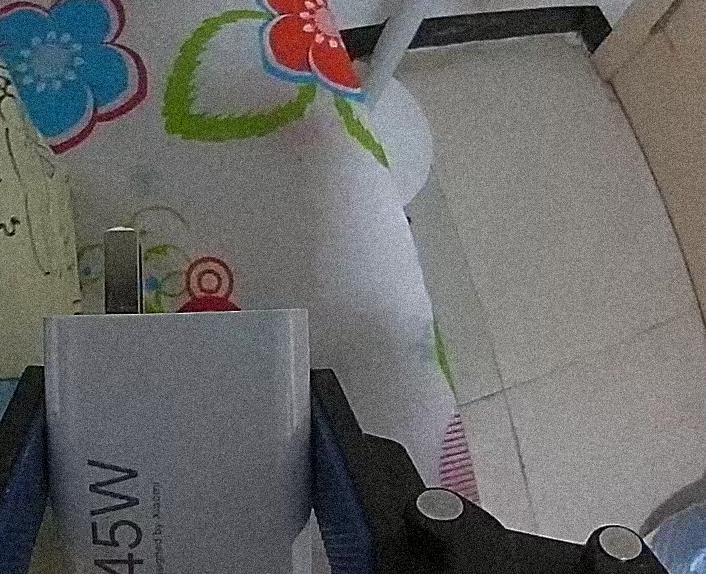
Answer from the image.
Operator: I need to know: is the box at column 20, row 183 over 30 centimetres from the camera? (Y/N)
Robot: N
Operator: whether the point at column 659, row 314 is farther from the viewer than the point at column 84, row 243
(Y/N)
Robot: Y
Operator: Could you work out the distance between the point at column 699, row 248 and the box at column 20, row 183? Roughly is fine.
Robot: The point at column 699, row 248 and the box at column 20, row 183 sit about 128 centimetres from each other.
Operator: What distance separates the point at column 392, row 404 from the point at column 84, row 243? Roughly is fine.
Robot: Between the point at column 392, row 404 and the point at column 84, row 243, the distance is 13 centimetres.
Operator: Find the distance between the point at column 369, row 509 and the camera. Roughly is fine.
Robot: From the lens, the point at column 369, row 509 is about 8 centimetres away.
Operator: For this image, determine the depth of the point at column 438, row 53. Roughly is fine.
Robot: The estimated depth of the point at column 438, row 53 from the camera is 116 centimetres.
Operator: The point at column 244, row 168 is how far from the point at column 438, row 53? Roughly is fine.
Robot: The 3D distance between the point at column 438, row 53 and the point at column 244, row 168 comes to 103 centimetres.
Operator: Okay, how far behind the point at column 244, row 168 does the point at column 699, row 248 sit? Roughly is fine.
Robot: The depth of the point at column 699, row 248 minus the depth of the point at column 244, row 168 comes out to 90 centimetres.
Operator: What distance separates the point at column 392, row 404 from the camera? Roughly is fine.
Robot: The camera sees the point at column 392, row 404 at a depth of 23 centimetres.
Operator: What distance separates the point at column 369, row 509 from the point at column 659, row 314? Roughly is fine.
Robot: The 3D distance between the point at column 369, row 509 and the point at column 659, row 314 comes to 122 centimetres.
